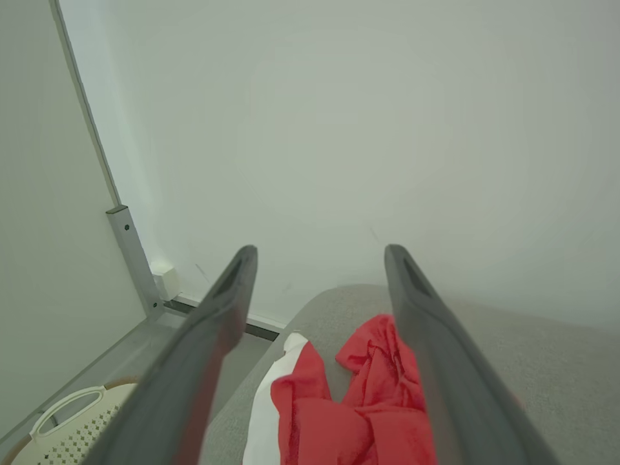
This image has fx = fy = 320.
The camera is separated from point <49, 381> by 0.607 m.
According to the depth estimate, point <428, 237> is 0.516 m from the camera.
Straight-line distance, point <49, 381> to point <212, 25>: 0.751 m.
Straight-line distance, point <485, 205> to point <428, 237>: 0.099 m.
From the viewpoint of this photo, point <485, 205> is 0.460 m away.
